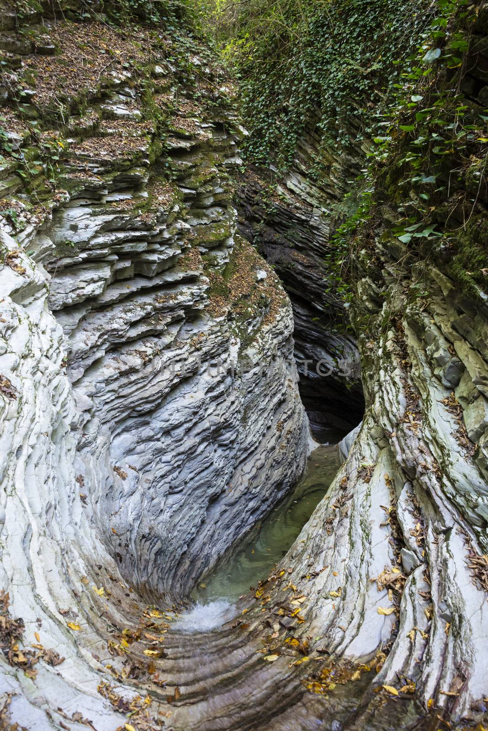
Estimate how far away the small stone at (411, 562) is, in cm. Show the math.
Opposite edges: (403, 548), (409, 574)
Actual span ≈ 26.7 cm
Span in the image = √((409 - 403)² + (574 - 548)²) = 27 px
Focal length ≈ 400 px
Depth = focal length × actual span / span in the image = 400 × 26.7 / 27 = 395.6 cm
